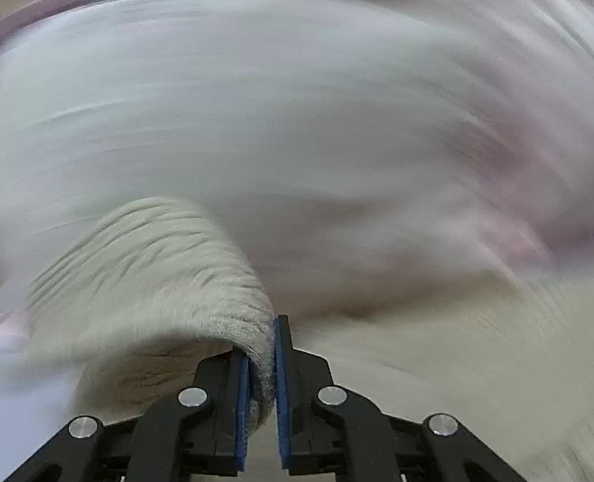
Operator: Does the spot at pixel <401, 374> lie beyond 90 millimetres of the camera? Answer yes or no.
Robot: Yes.
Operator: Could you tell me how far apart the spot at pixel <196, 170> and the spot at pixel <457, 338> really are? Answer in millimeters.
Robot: Looks like 218 millimetres.
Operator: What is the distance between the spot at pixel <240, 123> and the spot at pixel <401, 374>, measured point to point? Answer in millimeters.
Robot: About 195 millimetres.
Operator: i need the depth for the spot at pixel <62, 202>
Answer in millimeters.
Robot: 220 millimetres.
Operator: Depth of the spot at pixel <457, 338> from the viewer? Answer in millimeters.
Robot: 238 millimetres, roughly.
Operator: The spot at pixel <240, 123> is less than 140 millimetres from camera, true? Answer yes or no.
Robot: No.
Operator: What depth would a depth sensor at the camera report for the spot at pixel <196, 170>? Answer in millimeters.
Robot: 223 millimetres.
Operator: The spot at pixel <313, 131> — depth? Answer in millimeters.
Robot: 229 millimetres from the camera.
